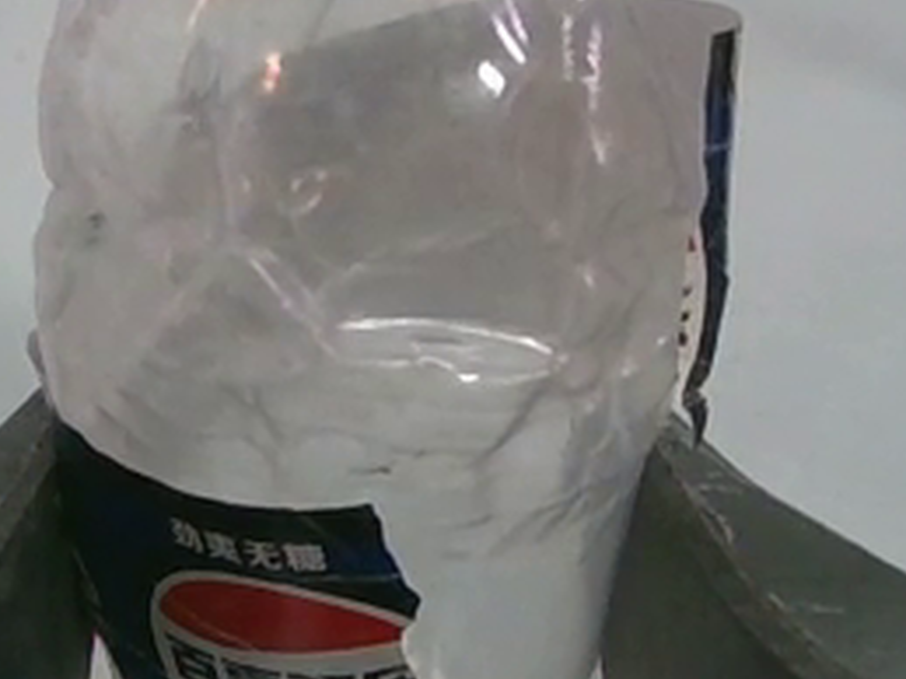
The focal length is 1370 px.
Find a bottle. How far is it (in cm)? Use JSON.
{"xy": [376, 208], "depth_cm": 8.8}
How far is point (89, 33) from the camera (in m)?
0.095
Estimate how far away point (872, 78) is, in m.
0.347
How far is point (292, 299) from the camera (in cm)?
9.0
